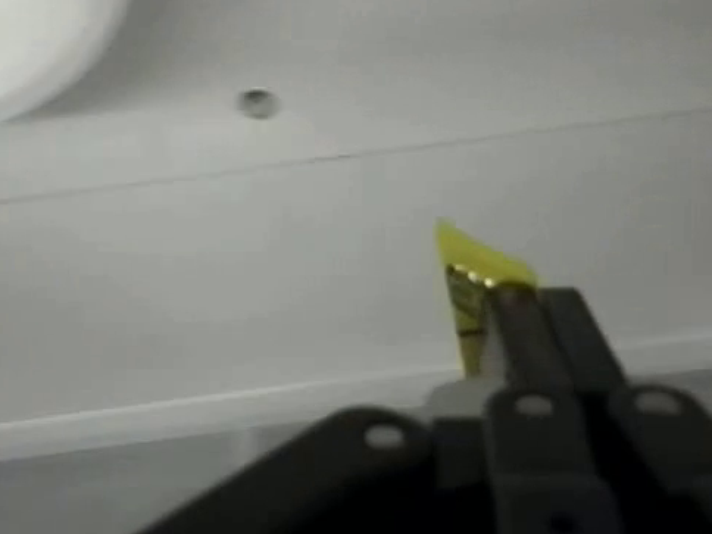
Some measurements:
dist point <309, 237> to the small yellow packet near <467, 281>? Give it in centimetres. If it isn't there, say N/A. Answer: 23.1
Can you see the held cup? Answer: No
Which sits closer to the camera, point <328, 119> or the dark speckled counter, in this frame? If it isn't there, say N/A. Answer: N/A
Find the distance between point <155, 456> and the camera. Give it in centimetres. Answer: 37.2
